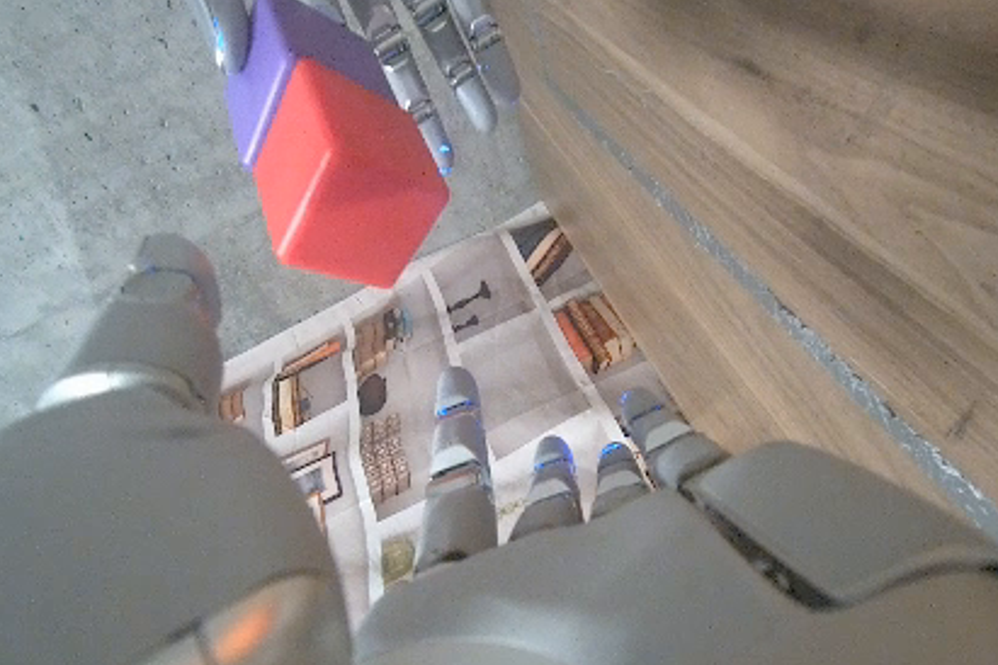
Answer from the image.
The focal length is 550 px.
[request] Say whether the purple block at (295, 35) appears up or down from the red block at (355, 195) in the image.
Options: down | up
[reply] up
[request] Is a gripper opening of 2.4 centimetres too small to fit around the red block at (355, 195)?
Options: No | Yes
[reply] Yes
[request] To be horizontally centred in the wrist-camera photo, does the purple block at (295, 35) need to move right or left?
Options: left | right
[reply] right
